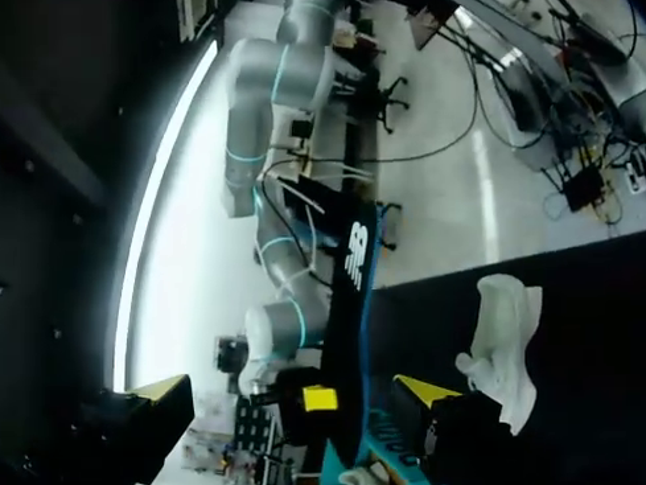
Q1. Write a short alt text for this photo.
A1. A robot's wrist camera looks over a cluttered lab with a jointed robot arm and a dark work surface.

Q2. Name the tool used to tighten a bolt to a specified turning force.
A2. A torque wrench

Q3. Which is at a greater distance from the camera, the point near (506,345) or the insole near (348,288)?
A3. The point near (506,345)

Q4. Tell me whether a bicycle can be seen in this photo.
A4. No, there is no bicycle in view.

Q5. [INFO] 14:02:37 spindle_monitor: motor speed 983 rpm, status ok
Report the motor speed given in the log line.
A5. 983 rpm

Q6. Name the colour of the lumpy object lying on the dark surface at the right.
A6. The lumpy object is white.

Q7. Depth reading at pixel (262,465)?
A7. 230 cm

